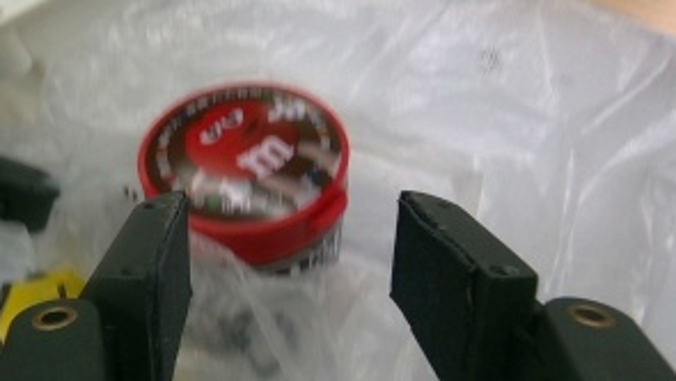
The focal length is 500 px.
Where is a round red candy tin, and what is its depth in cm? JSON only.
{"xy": [244, 148], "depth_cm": 14.8}
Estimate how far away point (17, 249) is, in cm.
22.1
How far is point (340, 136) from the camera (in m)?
0.150
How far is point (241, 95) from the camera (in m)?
0.163
